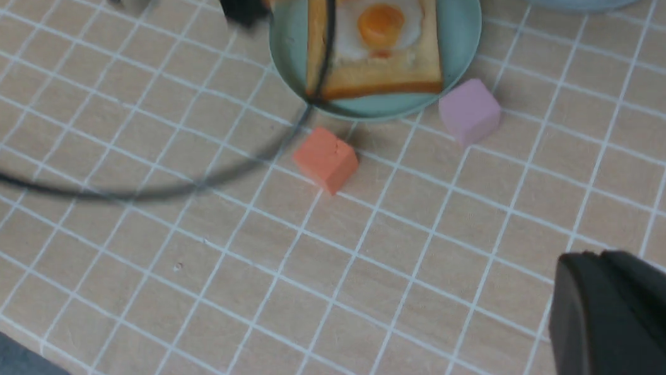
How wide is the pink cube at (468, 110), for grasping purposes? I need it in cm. Approximately 4.3 cm.
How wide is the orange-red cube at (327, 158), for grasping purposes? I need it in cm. Approximately 4.6 cm.
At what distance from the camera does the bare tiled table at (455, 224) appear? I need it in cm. Approximately 44.1 cm.
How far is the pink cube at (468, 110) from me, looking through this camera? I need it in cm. Approximately 43.9 cm.
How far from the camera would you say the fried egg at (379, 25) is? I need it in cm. Approximately 48.6 cm.
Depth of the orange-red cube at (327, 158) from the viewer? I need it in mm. Approximately 437 mm.
